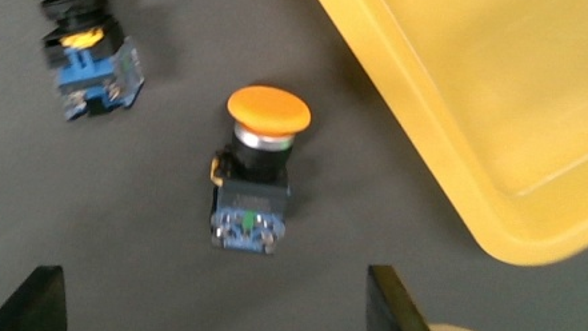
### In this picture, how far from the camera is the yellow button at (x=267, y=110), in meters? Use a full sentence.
Measured from the camera, the yellow button at (x=267, y=110) is 0.24 meters away.

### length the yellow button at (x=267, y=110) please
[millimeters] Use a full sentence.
The maximum extent of the yellow button at (x=267, y=110) is roughly 38 millimeters.

